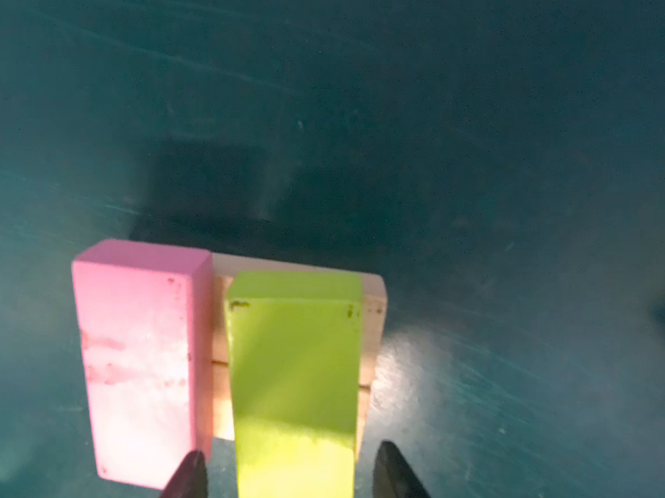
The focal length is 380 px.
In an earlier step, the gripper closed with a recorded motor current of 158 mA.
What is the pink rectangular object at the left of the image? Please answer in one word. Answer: Block
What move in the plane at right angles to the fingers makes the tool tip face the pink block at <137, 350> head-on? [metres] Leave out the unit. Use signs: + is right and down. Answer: [-0.03, -0.03]
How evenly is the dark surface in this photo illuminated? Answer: The illumination is uneven, with a bright reflection on the surface and darker, shadowed areas elsewhere.
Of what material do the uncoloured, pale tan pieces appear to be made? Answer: Unpainted wood
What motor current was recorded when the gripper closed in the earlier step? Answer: 158 mA
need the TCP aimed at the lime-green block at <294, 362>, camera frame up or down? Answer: up
